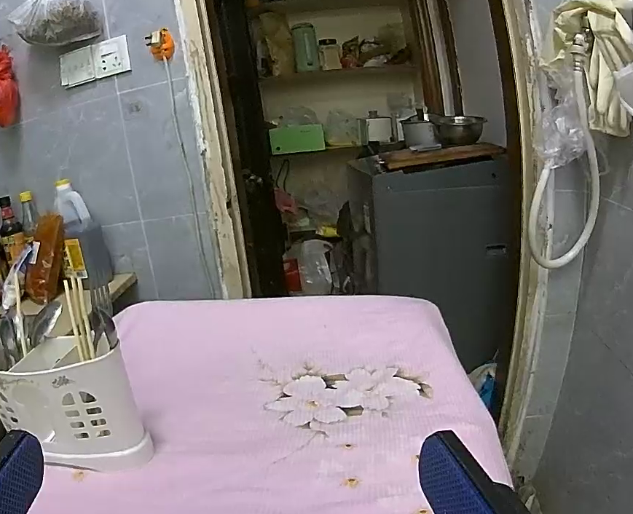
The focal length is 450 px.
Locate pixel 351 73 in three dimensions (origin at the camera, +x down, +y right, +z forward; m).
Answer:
(-0.930, 0.207, 2.142)

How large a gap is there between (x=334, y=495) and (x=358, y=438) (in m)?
0.079

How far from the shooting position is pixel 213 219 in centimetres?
96.3

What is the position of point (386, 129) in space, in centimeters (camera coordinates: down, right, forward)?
(-61.7, 35.3, 210.0)

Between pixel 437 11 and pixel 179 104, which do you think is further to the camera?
pixel 437 11

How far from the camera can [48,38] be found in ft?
2.470

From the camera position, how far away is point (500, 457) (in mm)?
377

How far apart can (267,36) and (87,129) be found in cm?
139.2

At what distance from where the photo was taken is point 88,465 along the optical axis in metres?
0.373

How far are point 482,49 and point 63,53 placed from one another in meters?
1.373

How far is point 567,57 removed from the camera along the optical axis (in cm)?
71.1

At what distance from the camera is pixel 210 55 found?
0.886 metres

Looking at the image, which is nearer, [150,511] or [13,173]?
[150,511]

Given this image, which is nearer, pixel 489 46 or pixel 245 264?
pixel 245 264

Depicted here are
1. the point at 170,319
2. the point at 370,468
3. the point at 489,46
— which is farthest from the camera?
the point at 489,46

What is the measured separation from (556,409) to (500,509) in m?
1.211

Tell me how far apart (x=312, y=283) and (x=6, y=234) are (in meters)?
1.272

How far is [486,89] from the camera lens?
1.507 metres

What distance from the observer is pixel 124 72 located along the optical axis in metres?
0.857

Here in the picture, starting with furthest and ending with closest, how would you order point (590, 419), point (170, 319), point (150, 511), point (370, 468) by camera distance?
point (590, 419) > point (170, 319) > point (370, 468) > point (150, 511)

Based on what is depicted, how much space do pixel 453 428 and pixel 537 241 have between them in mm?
681

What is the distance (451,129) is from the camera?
1.401 meters

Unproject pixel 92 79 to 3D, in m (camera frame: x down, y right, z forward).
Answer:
(-0.412, -0.475, 0.853)
